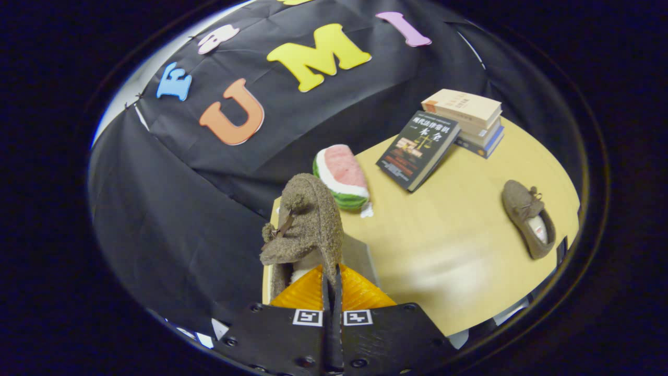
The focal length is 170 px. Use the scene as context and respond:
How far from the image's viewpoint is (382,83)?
560 millimetres

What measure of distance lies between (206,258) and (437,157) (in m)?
1.20

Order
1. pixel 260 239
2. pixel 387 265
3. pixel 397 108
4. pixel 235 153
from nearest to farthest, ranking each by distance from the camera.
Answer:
pixel 387 265 → pixel 397 108 → pixel 235 153 → pixel 260 239

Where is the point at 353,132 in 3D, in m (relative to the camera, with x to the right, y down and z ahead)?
(0.067, -0.301, 0.725)

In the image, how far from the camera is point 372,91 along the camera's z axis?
0.59 metres

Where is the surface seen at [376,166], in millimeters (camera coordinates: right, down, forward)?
(142, -102, 618)

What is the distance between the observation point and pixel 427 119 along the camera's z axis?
444 mm

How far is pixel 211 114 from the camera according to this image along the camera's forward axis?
556mm

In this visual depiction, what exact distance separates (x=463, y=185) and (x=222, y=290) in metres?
1.28

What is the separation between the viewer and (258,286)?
840 mm

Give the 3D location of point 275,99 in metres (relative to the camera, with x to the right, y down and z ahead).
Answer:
(-0.270, -0.447, 0.581)

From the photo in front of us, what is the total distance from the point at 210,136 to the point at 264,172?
1.308ft

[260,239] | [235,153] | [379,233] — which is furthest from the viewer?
[260,239]

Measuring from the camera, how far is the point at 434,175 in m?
0.45

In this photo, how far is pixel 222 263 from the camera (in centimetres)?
72.2

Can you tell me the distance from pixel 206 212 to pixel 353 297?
1036mm

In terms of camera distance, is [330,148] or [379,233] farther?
[330,148]

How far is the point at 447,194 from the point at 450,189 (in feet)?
0.07

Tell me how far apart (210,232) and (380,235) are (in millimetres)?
930

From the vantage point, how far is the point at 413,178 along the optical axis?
434 millimetres

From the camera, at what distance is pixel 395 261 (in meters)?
0.35

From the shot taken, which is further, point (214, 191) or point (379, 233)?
point (214, 191)

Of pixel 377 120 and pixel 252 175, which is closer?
pixel 377 120
